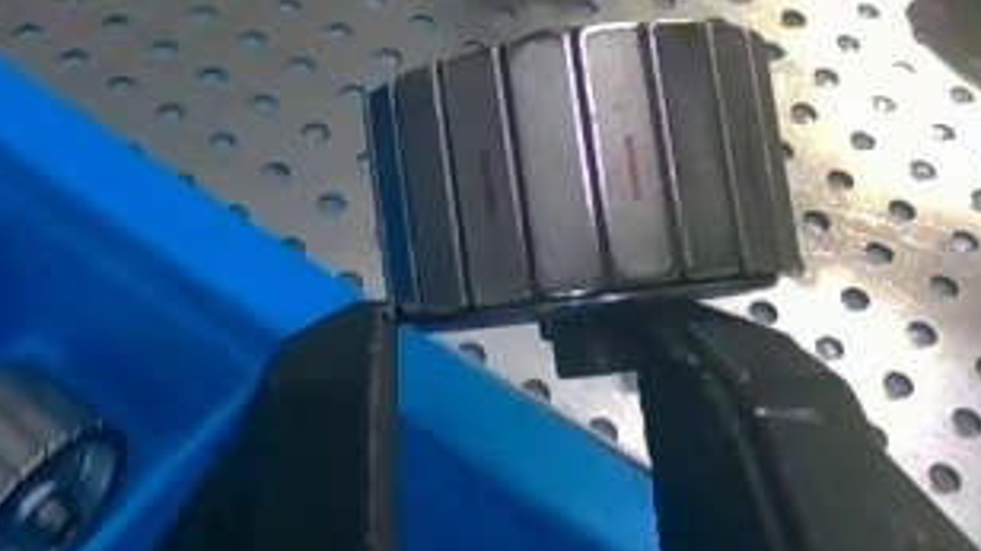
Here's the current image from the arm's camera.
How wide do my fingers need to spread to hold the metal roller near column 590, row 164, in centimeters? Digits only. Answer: 2
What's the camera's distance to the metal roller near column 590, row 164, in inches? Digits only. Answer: 4
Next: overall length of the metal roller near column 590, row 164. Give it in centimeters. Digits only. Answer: 3
